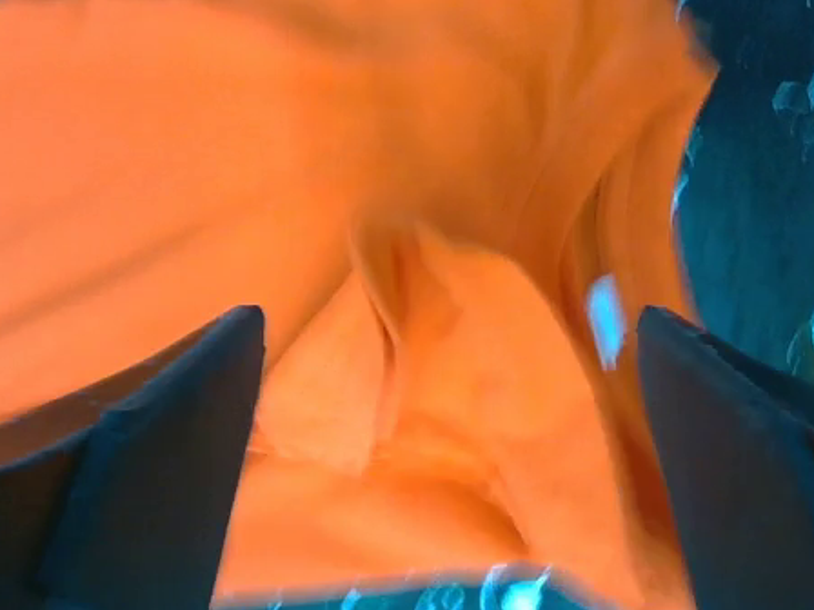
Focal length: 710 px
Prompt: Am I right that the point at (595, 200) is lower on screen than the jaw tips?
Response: No

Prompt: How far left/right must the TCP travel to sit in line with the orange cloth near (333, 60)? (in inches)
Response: Left by 1.8 inches

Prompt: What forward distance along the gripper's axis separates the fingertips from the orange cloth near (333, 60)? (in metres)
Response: 0.147 metres

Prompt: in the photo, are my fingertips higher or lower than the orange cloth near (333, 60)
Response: Lower

